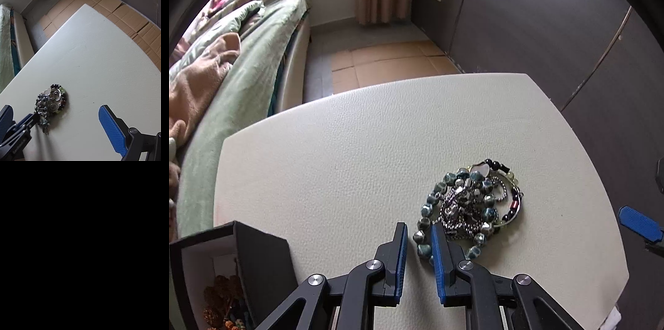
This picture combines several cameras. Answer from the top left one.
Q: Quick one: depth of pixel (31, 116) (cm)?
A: around 21.5 centimetres
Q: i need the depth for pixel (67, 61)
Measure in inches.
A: around 9.1 inches
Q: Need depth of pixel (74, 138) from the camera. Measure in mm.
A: around 184 millimetres
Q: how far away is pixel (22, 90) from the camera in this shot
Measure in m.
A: around 0.288 metres
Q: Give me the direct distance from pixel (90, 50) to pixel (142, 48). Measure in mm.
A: around 498 millimetres
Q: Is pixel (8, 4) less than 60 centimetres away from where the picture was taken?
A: no
